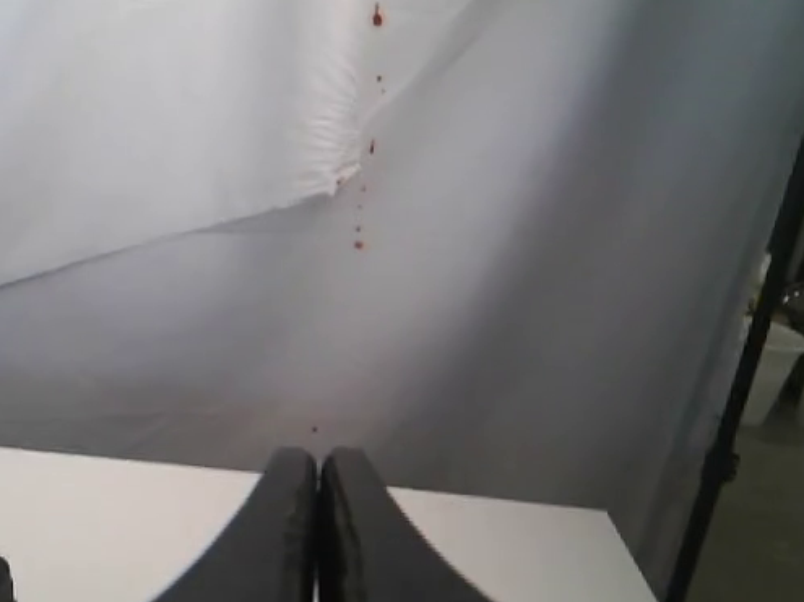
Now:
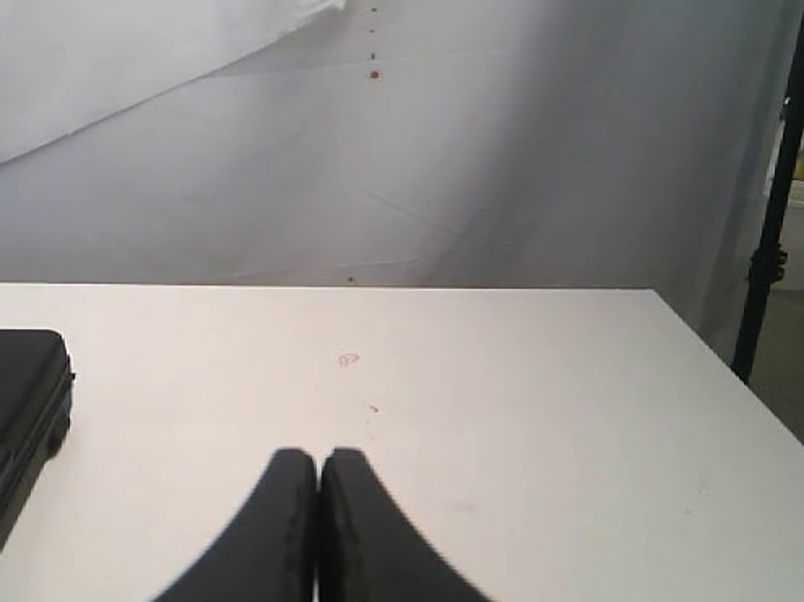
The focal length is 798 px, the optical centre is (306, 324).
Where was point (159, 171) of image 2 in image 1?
[137, 312]
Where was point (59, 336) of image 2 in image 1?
[5, 563]
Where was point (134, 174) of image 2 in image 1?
[111, 313]
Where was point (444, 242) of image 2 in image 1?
[410, 406]
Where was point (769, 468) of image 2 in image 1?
out of view
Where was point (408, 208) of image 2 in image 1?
[378, 371]
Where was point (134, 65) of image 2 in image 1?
[124, 214]
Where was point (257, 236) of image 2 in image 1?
[227, 382]
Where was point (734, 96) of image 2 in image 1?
[699, 303]
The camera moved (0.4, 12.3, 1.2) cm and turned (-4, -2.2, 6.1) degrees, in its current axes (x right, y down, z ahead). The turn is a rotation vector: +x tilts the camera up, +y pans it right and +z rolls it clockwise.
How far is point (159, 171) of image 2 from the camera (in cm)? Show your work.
In image 1: (137, 312)
Lens distortion: small
Corrected for the turn = (137, 312) rotated by (4, 2.2, -6.1) degrees = (165, 273)
Parallax in y = 273 - 171 = 102 px
Pixels from centre = 273 - 324 = -51 px
Depth = (focal length × move down - pixels from centre × move ahead) / parallax = (798 × 12.3 - (-51) × 1.2) / 102 = (9815.4 - (-61.2)) / 102 = 9876.6 / 102 = 96.8 cm
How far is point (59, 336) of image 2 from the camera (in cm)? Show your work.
In image 1: (5, 563)
Lens distortion: small
Corrected for the turn = (5, 563) rotated by (4, 2.2, -6.1) degrees = (68, 529)
Parallax in y = 529 - 336 = 193 px
Pixels from centre = 529 - 324 = 205 px
Depth = (focal length × move down - pixels from centre × move ahead) / parallax = (798 × 12.3 - 205 × 1.2) / 193 = (9815.4 - 246) / 193 = 9569.4 / 193 = 49.6 cm
